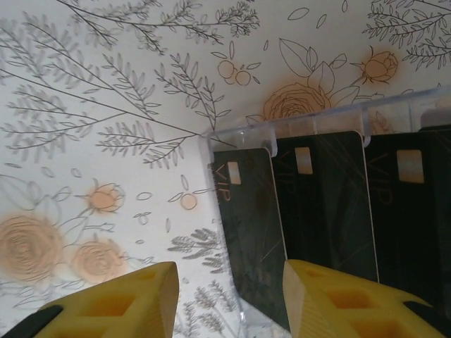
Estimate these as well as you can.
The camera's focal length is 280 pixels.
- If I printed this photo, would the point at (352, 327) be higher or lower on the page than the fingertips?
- Lower.
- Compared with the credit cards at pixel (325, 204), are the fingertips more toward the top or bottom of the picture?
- Bottom.
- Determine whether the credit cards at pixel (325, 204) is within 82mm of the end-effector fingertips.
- Yep.
